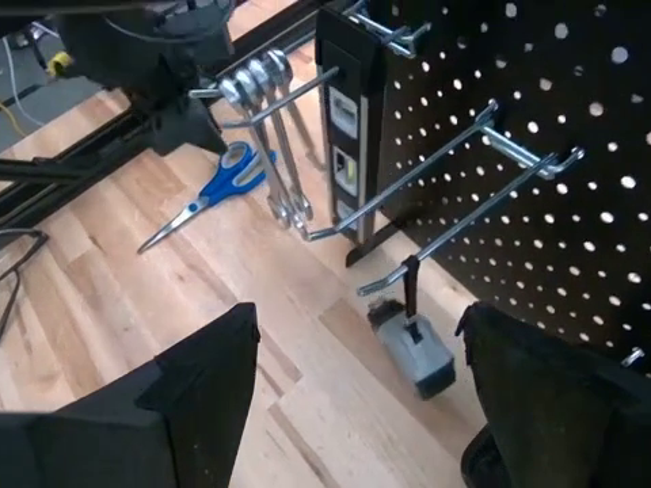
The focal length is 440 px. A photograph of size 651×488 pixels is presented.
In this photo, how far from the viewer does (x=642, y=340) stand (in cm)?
24.7

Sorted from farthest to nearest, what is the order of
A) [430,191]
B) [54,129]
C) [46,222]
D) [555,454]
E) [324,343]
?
[54,129] > [46,222] > [324,343] > [430,191] > [555,454]

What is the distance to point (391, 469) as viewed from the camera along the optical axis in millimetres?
340

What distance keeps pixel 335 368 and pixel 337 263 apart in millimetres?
107

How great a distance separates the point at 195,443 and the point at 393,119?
296 millimetres

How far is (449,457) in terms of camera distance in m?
0.338

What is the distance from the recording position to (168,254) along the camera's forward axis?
0.497 m

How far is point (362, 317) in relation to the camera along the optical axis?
41.4 cm

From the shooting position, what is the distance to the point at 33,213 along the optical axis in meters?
0.557

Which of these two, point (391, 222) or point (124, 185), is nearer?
point (391, 222)

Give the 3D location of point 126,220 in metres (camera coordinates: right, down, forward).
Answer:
(-0.245, -0.029, 0.539)

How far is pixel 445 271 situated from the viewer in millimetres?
423

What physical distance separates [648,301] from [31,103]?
277.6cm

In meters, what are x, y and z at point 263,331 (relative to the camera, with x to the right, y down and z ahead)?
(-0.059, 0.084, 0.424)

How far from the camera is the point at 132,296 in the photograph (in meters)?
0.475

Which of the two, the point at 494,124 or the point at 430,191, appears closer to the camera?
the point at 494,124

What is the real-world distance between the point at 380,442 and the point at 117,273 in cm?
33.9
